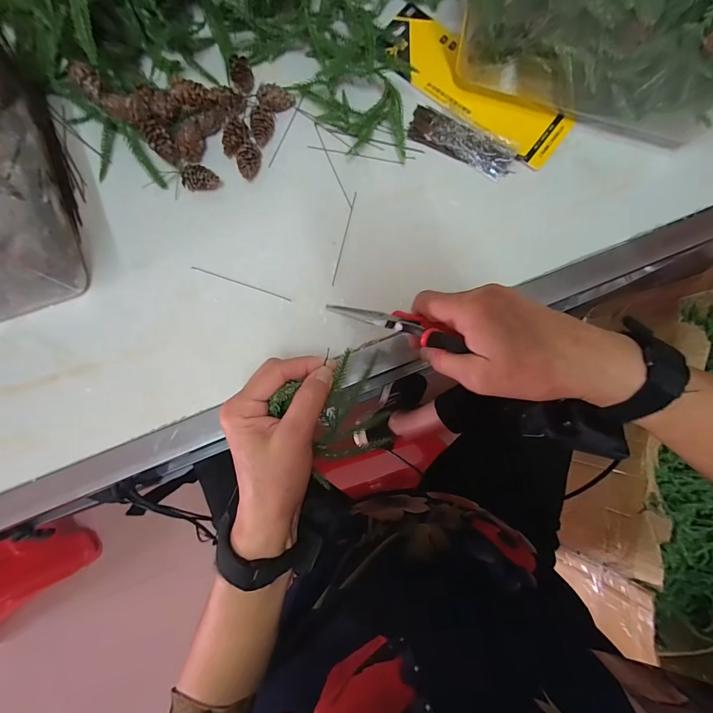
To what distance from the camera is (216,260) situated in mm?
364

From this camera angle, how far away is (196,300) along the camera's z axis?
0.358m

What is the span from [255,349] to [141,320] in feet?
0.371

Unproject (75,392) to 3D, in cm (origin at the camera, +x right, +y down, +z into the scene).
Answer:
(-25.3, 3.2, 33.5)

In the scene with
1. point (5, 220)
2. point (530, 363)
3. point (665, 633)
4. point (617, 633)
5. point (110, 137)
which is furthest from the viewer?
point (665, 633)

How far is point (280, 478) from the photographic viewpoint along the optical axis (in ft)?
0.786

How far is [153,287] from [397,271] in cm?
23.5

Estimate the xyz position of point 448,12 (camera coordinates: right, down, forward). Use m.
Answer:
(0.099, -0.367, 0.397)

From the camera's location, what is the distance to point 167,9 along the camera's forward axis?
0.368 meters

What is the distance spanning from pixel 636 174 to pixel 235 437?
1.559ft

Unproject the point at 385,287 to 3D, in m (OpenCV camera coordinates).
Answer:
(0.029, -0.066, 0.354)

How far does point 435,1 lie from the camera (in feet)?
1.307

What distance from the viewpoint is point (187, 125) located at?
352mm

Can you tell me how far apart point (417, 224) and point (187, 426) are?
29.4 cm

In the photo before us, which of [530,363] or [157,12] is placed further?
[157,12]

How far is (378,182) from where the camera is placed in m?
0.374

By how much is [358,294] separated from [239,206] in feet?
0.494

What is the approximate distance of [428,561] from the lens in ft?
1.026

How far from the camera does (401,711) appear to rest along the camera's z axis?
193 mm

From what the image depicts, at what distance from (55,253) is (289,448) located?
26.7cm

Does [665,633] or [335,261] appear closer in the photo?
[335,261]

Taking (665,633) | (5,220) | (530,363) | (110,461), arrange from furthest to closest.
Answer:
(665,633)
(110,461)
(5,220)
(530,363)

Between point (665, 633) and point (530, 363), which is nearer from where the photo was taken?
point (530, 363)
